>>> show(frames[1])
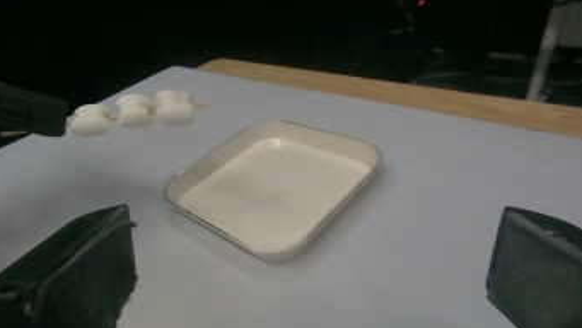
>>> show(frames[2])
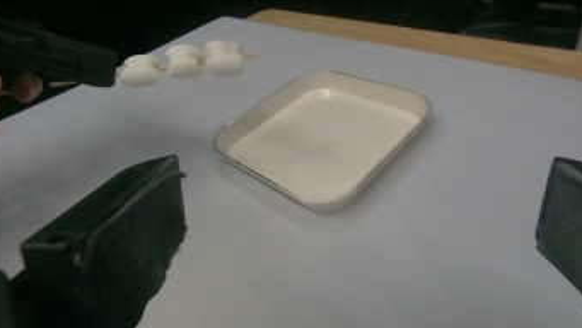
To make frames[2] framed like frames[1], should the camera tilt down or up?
up
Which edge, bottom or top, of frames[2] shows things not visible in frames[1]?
bottom
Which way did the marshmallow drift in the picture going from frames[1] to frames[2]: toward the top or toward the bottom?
toward the top
